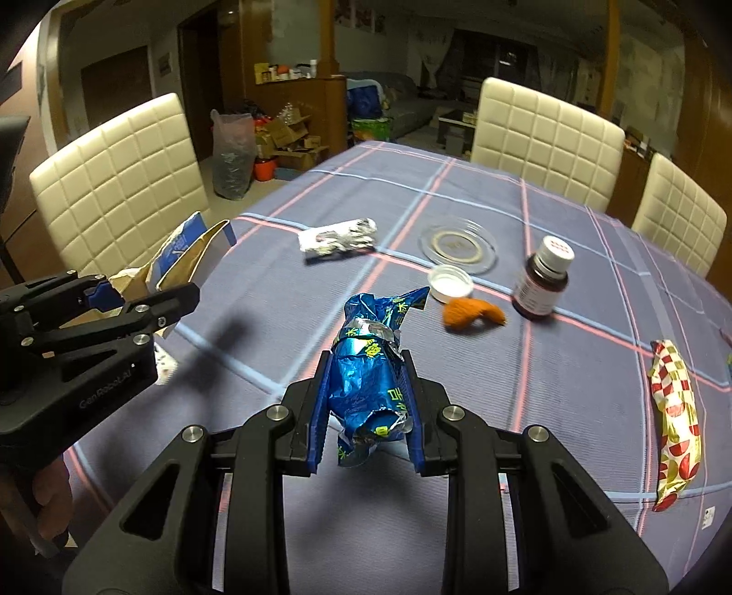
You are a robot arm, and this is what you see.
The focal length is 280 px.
### Report the depth value at the spot at pixel (342,73). [inches] Number only.
113.6

### Depth comparison between the spot at pixel (503,167) and the spot at pixel (148,357): which is farther?
spot at pixel (503,167)

### Checking: how far is the spot at pixel (283,387) from my camera right now, in inches? Number only.
7.1

### Tell me how far it is between the spot at pixel (503,167) and the spot at pixel (178,336). [inches] Number only.
28.4

### Quick sanity check: the spot at pixel (485,109) more than 8.8 in out from the camera? Write 1 for yes and 0 for no.
1

### Find the depth of the spot at pixel (226,150). [inches] Number only.
70.5

### Checking: how far is the spot at pixel (178,336) from my camera right now, in inches? Number only.
8.0

### If you stretched a string from the spot at pixel (342,73) straight to the spot at pixel (485,109), how long would it be, in inches? Number only.
136.3

